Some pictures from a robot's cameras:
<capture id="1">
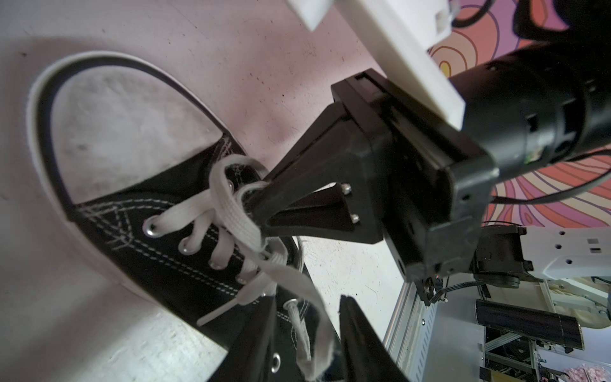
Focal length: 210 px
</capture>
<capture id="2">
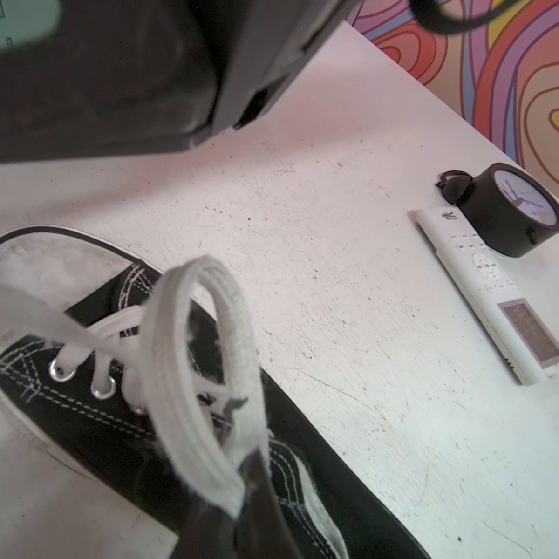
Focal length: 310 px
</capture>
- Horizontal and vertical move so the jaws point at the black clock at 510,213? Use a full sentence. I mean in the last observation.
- To face the black clock at 510,213 head-on, the hand should translate 25.6 centimeters right and 0.5 centimeters up.
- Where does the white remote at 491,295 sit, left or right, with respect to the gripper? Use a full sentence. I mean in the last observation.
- To line up with the white remote at 491,295, the gripper must shift right.
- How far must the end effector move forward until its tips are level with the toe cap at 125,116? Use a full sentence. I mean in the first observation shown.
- The forward distance from the fingertips along the approach axis to the toe cap at 125,116 is 2.8 centimeters.
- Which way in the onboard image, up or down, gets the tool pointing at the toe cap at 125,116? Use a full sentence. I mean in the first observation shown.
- To face the toe cap at 125,116 head-on, the arm should shift in its camera frame up.
